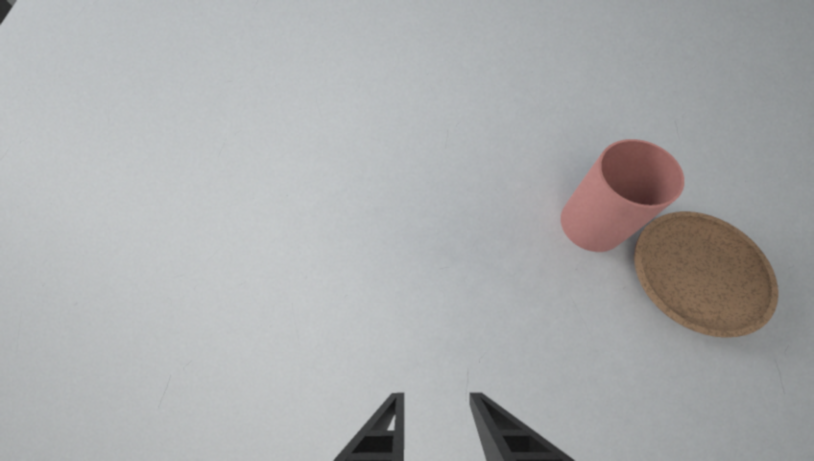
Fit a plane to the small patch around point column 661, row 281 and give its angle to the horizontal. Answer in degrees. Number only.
0

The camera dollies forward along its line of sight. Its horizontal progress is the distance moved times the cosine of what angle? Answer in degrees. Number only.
65

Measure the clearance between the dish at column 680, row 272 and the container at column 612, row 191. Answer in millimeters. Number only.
4

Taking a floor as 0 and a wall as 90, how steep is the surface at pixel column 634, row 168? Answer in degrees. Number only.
90

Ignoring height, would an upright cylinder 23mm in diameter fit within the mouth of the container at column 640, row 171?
Yes

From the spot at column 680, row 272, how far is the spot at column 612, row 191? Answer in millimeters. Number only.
84

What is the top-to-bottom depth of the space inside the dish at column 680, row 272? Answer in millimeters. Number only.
9

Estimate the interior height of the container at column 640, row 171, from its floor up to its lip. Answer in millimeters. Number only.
54

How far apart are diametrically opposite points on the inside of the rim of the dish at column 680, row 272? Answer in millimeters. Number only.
68

